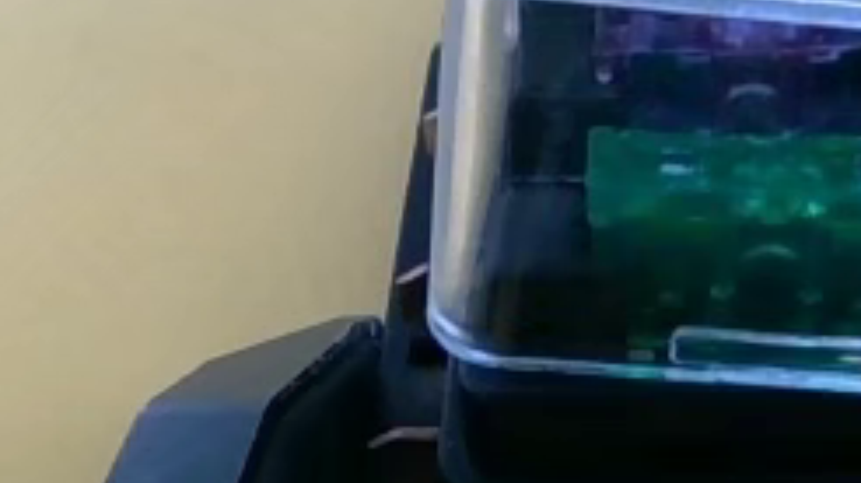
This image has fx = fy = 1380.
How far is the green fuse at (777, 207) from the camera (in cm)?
7.7
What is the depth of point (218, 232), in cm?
13.1
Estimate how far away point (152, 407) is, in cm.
7.6
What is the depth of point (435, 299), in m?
0.076
